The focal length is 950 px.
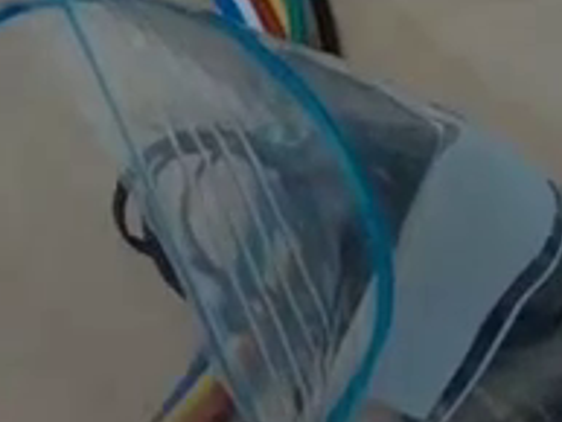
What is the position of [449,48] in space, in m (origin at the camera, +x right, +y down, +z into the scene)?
(0.045, -0.044, 0.266)

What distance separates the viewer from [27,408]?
0.938 feet

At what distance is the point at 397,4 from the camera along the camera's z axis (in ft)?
0.91

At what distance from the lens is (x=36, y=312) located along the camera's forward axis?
0.30 metres

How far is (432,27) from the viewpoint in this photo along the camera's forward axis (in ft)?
0.89

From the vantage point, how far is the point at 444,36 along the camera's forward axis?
0.877 ft

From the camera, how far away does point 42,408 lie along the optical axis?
0.930ft

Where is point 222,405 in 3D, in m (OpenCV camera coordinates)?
(-0.016, 0.052, 0.248)

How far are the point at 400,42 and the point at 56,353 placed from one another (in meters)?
0.14

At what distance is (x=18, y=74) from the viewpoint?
0.34 m

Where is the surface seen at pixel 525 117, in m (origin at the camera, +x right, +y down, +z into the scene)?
(0.062, -0.023, 0.249)

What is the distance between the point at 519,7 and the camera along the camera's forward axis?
0.26m

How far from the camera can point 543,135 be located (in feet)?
0.80

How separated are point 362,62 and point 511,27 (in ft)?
0.14
